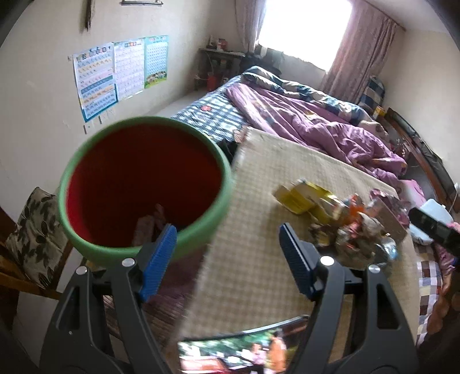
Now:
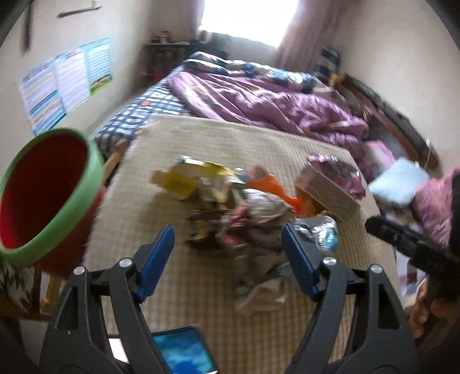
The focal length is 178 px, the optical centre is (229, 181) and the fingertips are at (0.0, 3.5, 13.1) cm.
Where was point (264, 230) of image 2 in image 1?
[367, 241]
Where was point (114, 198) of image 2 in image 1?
[235, 204]
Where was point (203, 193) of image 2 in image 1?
[325, 211]
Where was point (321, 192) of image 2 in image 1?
[385, 220]
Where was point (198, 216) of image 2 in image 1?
[319, 229]
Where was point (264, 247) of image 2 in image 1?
[363, 254]
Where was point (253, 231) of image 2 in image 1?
[362, 241]
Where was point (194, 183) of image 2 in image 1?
[306, 202]
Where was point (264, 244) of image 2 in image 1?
[364, 252]
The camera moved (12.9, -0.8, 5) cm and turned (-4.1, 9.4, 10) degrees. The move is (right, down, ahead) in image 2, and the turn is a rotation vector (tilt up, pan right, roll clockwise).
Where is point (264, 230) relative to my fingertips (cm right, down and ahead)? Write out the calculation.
In image 1: (367, 241)
Lens distortion: too large to triangulate
Estimated depth ≈ 15.4 cm
Right of the camera ≈ 3.1 cm
Down from the camera ≈ 4.4 cm
From the fingertips = (right, down, depth) - fingertips = (3.1, 4.4, 15.4) - (0.0, 3.5, 13.1) = (3.1, 0.9, 2.3) cm
Between the fingers? no
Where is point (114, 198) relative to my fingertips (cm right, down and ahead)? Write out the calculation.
In image 1: (235, 204)
Lens distortion: too large to triangulate
Estimated depth ≈ 20.9 cm
Right of the camera ≈ -16.0 cm
Down from the camera ≈ 2.5 cm
From the fingertips = (right, down, depth) - fingertips = (-16.0, 2.5, 20.9) - (0.0, 3.5, 13.1) = (-16.0, -1.0, 7.8) cm
Between the fingers? no
